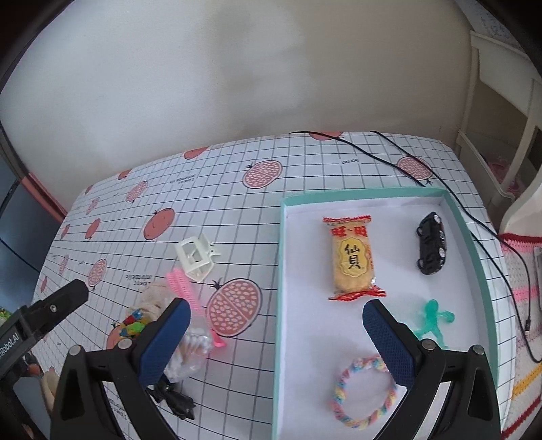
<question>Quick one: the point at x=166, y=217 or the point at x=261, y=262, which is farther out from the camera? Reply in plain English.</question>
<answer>Between the point at x=261, y=262 and the point at x=166, y=217, the object deeper in the scene is the point at x=166, y=217.</answer>
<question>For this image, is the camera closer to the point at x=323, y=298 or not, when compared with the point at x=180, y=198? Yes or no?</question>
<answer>yes</answer>
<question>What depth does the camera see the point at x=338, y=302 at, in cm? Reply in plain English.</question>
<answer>The point at x=338, y=302 appears at a camera distance of 19.6 cm.</answer>
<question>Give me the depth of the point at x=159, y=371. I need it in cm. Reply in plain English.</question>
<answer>Relative to the camera, the point at x=159, y=371 sits at a depth of 6.5 cm.</answer>
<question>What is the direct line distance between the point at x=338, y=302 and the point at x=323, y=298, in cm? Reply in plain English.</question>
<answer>The segment joining the point at x=338, y=302 and the point at x=323, y=298 has a length of 1.6 cm.</answer>
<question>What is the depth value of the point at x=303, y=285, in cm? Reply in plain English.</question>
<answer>The point at x=303, y=285 is at a depth of 21.4 cm.</answer>
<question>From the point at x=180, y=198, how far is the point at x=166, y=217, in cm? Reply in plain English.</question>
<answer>Going straight from the point at x=180, y=198 to the point at x=166, y=217 covers 4.4 cm.</answer>
